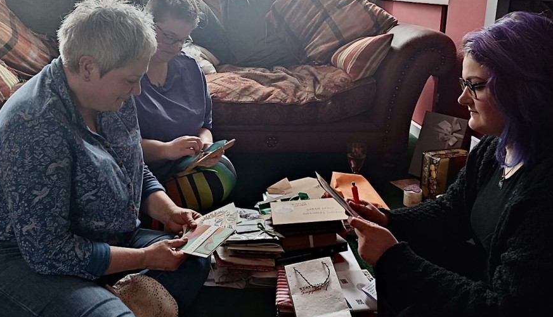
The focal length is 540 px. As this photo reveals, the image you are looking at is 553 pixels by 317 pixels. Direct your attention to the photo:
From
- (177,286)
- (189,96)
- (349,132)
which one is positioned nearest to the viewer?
(177,286)

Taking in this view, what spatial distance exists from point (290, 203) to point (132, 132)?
59cm

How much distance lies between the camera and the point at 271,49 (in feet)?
11.6

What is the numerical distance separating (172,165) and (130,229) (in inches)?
23.1

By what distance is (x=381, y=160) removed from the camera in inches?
118

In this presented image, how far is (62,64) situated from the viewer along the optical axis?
123cm

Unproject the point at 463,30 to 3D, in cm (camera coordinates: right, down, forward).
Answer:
(104, -71, 300)

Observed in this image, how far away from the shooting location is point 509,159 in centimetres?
117

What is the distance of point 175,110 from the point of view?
7.01 ft

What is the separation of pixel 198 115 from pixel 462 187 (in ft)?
3.77

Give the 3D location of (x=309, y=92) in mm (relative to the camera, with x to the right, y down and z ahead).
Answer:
(176, -348, 2860)

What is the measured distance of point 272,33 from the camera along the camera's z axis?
3.56 metres

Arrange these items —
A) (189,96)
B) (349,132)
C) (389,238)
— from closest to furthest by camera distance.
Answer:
(389,238) < (189,96) < (349,132)

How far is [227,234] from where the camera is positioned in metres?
1.54

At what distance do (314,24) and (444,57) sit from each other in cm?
94

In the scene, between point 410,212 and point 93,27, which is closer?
point 93,27

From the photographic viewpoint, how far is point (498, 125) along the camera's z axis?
1.15m

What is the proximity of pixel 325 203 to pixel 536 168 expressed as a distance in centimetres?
83

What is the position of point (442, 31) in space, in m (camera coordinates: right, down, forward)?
(1.01, -0.78, 3.30)

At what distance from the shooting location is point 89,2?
4.10 feet

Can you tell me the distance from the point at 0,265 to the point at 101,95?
45cm

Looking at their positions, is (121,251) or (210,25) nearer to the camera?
(121,251)

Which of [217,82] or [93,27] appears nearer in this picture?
[93,27]
